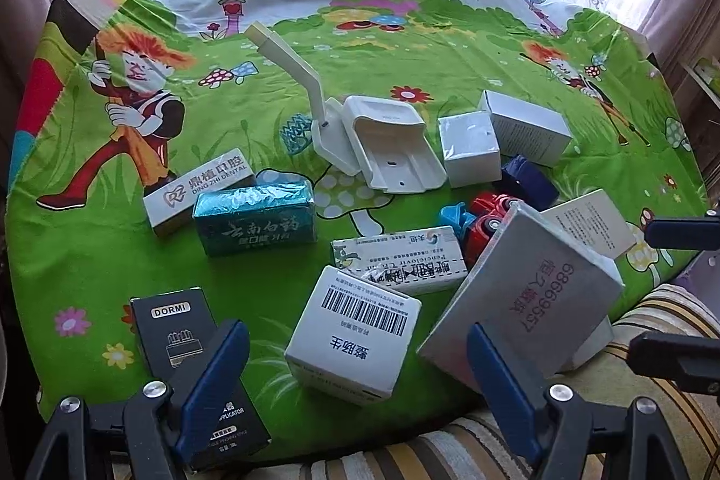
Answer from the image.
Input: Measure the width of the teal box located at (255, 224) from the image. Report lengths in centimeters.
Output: roughly 3.6 cm
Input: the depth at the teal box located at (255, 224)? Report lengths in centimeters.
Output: roughly 17.9 cm
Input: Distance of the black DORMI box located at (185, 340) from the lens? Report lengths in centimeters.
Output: roughly 12.9 cm
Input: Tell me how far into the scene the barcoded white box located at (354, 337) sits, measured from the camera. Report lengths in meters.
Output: roughly 0.111 m
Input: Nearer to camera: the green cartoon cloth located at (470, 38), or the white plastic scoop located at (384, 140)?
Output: the white plastic scoop
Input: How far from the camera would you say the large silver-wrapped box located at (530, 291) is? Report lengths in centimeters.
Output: roughly 13.0 cm
